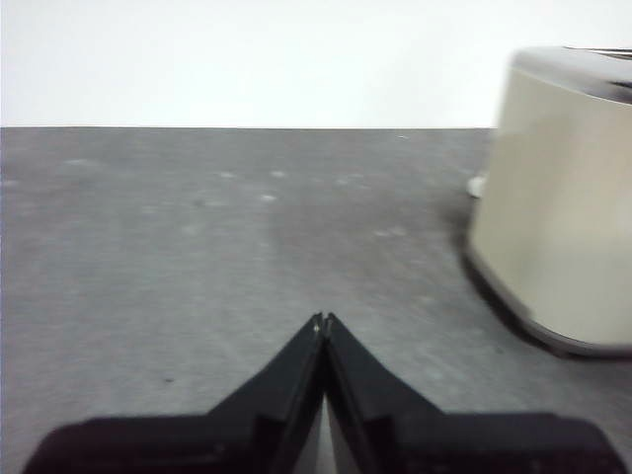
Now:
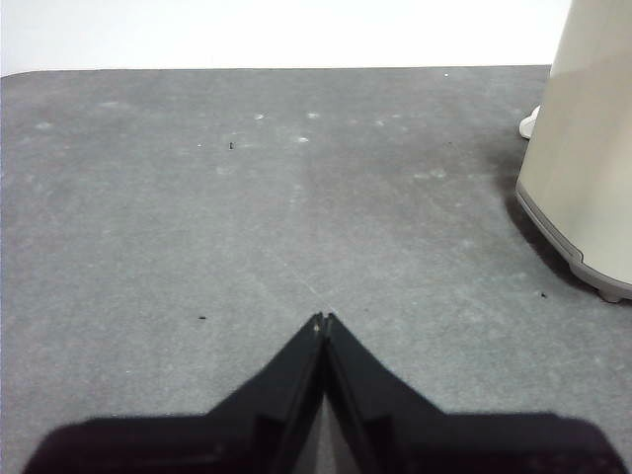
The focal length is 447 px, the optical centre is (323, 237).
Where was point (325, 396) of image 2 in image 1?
on the gripper
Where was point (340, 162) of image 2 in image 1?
[305, 220]
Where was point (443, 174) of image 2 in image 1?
[402, 232]
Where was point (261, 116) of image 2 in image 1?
[228, 174]
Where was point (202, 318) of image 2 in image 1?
[169, 381]
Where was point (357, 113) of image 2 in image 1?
[321, 172]
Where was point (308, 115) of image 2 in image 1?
[273, 173]
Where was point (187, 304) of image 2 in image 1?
[154, 367]
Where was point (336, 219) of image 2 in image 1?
[302, 277]
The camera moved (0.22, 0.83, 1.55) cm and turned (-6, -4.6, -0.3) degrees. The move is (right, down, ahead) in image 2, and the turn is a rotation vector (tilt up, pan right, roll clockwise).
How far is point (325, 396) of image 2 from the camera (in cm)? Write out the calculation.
Same point in image 1: it moves with the camera, so can't triangulate
Estimated depth ≈ 12.0 cm
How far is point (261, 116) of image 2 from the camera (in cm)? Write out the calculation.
Same point in image 1: (228, 174)
Lens distortion: small
Corrected for the turn = (228, 174) rotated by (6, 4.6, 0.3) degrees = (264, 126)
Parallax in y = 126 - 116 = 10 px
Pixels from centre = 126 - 237 = -111 px
Depth = (focal length * move down - pixels from centre * move ahead) / parallax = (447 * 0.83 - (-111) * 1.55) / 10 = (371.01 - (-172.05)) / 10 = 543.06 / 10 = 54.3 cm
